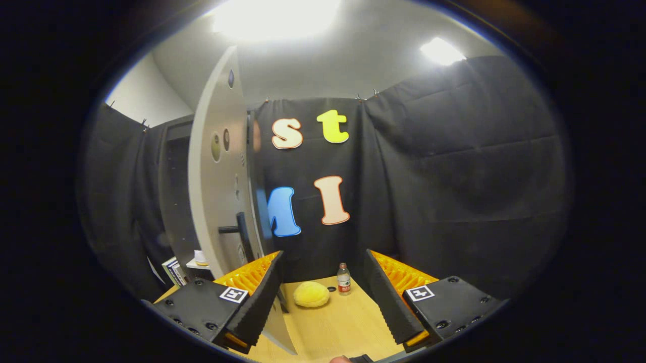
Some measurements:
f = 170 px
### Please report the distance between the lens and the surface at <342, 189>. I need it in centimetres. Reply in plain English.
From the viewpoint of this photo, the surface at <342, 189> is 90.2 cm away.

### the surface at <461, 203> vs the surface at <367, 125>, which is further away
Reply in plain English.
Comparing the surface at <367, 125> and the surface at <461, 203>, the more distant object is the surface at <367, 125>.

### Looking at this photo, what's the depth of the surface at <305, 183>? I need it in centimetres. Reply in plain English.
The surface at <305, 183> has a depth from the camera of 86.9 cm.

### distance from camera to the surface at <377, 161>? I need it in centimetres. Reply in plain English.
Relative to the camera, the surface at <377, 161> sits at a depth of 89.3 cm.

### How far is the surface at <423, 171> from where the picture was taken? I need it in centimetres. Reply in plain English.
The scene depth at the surface at <423, 171> is 67.0 cm.

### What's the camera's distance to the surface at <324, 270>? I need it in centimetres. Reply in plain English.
From where the picture was taken, the surface at <324, 270> is about 84.2 cm away.

